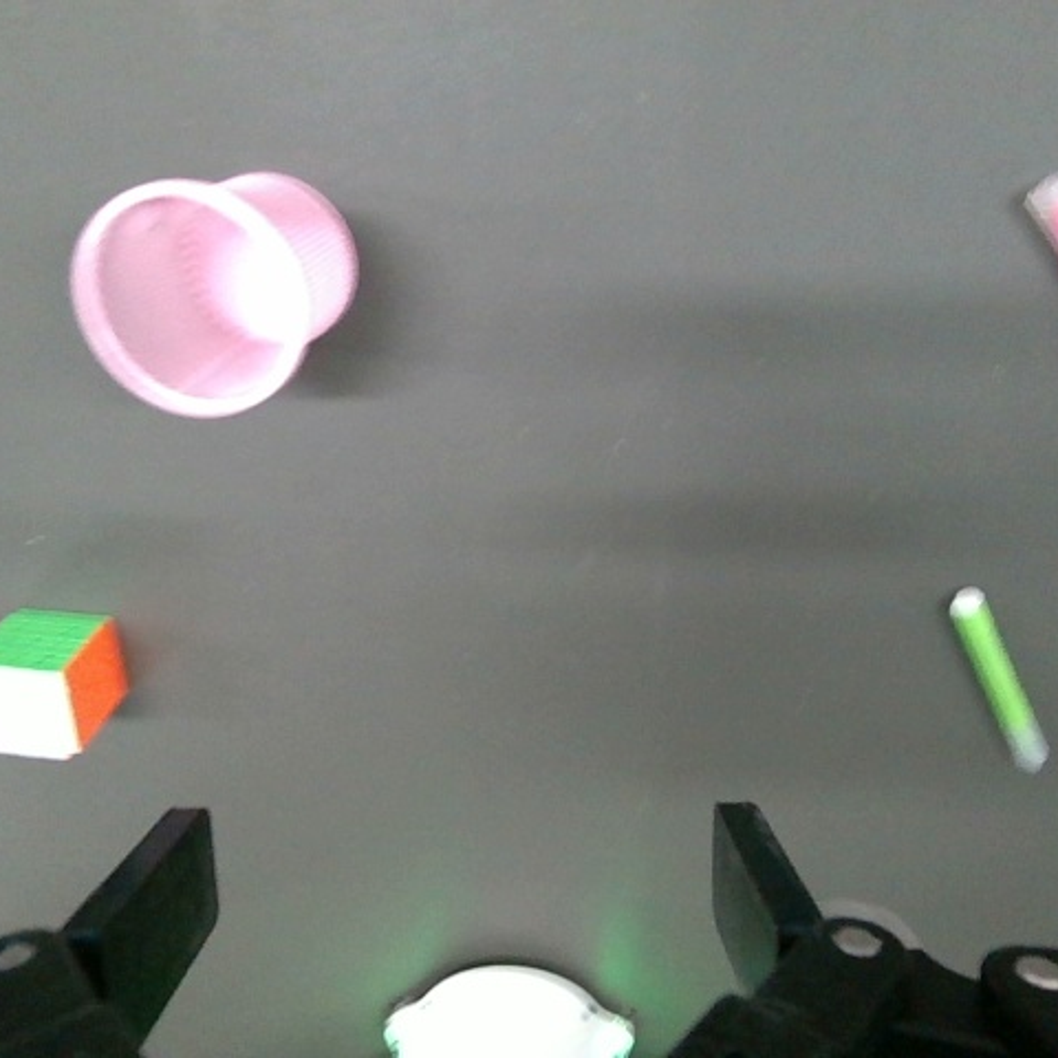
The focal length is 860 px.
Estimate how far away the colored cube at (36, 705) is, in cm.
51.0
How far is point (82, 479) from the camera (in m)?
0.48
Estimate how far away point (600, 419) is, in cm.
44.4
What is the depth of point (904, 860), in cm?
57.0
